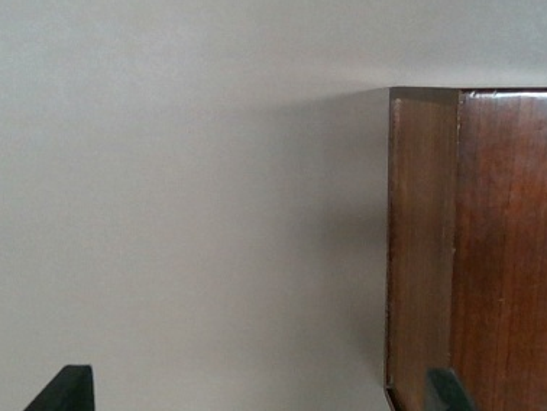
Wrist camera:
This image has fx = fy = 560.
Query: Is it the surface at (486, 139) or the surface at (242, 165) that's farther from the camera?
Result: My answer is the surface at (242, 165).
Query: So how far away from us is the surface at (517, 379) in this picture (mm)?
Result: 418 millimeters or so.
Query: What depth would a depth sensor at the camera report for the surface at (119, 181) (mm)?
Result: It's about 592 millimeters away.
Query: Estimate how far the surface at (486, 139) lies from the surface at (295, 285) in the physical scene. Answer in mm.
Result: Roughly 302 millimeters.
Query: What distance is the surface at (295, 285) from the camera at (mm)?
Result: Depth: 621 millimeters.
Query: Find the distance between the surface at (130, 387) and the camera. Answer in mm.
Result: I'd estimate 641 millimeters.
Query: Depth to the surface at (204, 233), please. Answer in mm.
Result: Around 606 millimeters.
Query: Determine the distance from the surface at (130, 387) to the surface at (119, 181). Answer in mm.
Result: Somewhere around 234 millimeters.
